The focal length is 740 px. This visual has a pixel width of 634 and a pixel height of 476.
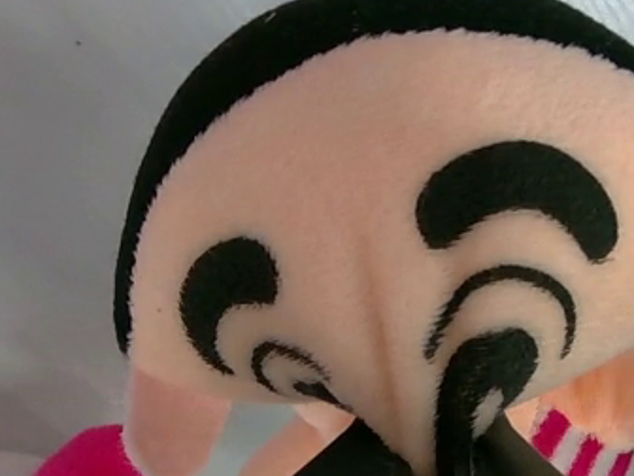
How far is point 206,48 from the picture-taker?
24.5 centimetres

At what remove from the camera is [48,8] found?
23.8 centimetres

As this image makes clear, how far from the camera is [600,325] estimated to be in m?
0.10

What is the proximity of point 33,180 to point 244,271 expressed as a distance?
0.18 metres

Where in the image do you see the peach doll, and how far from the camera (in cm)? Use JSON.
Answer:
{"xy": [421, 252], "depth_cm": 9.3}

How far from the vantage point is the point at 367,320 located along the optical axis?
97mm

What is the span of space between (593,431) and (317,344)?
80 mm

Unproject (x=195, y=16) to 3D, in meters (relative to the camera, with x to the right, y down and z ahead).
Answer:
(-0.037, -0.068, 0.242)

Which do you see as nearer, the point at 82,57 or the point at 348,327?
the point at 348,327

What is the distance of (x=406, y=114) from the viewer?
0.09m

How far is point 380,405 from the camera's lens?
0.10m

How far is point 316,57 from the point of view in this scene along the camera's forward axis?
9.2 centimetres

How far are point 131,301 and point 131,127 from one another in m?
0.15

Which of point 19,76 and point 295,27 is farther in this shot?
point 19,76

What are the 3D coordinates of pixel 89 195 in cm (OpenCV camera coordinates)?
(-7.4, -1.3, 25.8)

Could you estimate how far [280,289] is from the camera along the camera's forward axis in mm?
100

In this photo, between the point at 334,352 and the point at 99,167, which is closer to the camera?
the point at 334,352
